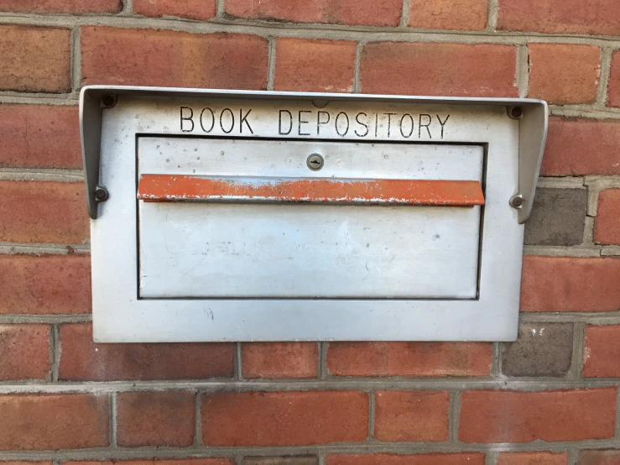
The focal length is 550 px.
If the red brick @ 174,58 and the metal book depository box were placed side by side, the bigger would be the metal book depository box.
Measured from the camera, the red brick @ 174,58 is 61cm away.
